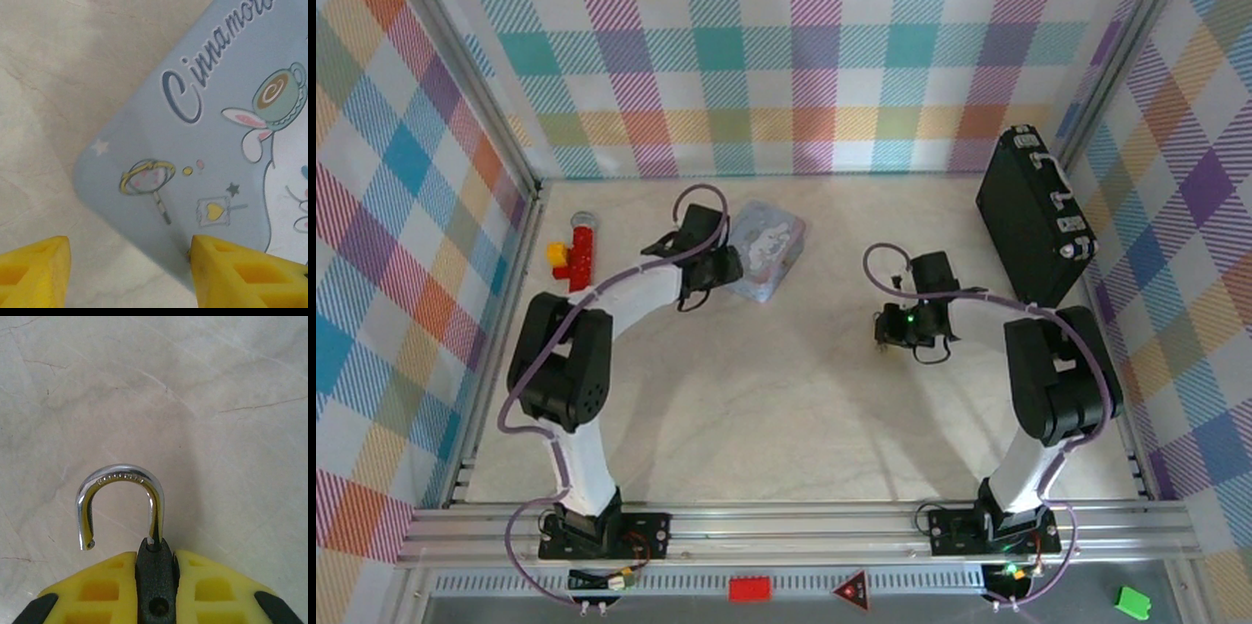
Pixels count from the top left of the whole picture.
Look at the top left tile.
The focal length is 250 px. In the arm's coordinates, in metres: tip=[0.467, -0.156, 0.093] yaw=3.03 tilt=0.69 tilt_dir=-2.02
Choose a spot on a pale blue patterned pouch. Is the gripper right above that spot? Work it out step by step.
Pale blue patterned pouch: at (234, 160)
Where the gripper would land: (99, 230)
Error right in the picture ≈ 0.041 m
Error up in the picture ≈ 0.034 m
Picture right, in the arm's axes = (cos(yaw), sin(yaw)) = (cos(3.03), sin(3.03)) = (-0.994, 0.111)
Picture up, in the arm's axes = (-sin(yaw), cos(yaw)) = (-0.111, -0.994)
Move = error right × picture right + error up × picture up = 0.041 × (-0.994, 0.111) + 0.034 × (-0.111, -0.994) = (-0.045, -0.029) m
Target = tip + move = (0.467, -0.156) + (-0.045, -0.029) = (0.422, -0.185) m
Length of the move = √((-0.045)² + (-0.029)²) = 0.054 m
Lined up (within 0.02 m)? 0.054 ≥ 0.02, so no
